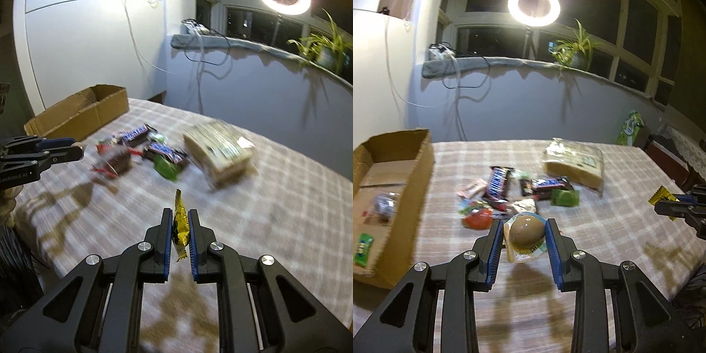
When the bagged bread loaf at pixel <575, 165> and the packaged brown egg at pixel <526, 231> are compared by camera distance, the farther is the bagged bread loaf.
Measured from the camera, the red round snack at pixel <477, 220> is 188 mm away.
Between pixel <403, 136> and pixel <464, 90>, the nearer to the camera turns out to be pixel <403, 136>.
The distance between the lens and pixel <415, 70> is 467 mm.
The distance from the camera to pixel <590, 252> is 183 mm.
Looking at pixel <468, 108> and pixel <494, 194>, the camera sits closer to pixel <494, 194>.
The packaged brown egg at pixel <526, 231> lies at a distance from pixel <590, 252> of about 120 mm.
